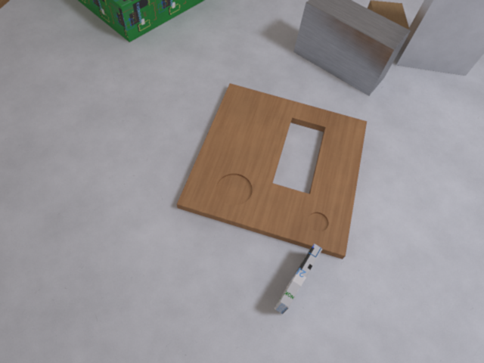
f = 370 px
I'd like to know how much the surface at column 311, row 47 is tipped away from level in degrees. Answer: 90 degrees
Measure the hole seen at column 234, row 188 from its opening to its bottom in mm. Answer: 4 mm
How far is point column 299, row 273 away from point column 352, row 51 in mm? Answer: 336 mm
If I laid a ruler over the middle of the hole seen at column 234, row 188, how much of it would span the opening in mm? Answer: 45 mm
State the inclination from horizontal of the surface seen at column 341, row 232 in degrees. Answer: 0 degrees
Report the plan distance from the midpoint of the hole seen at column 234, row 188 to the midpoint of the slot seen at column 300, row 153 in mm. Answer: 105 mm
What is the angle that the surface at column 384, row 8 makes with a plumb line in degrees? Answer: 90 degrees
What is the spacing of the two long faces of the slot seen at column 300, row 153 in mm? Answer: 49 mm
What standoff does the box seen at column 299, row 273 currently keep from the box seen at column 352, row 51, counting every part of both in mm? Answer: 281 mm
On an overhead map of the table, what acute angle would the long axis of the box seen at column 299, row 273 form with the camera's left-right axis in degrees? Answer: 56 degrees
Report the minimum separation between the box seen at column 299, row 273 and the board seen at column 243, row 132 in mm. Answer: 6 mm
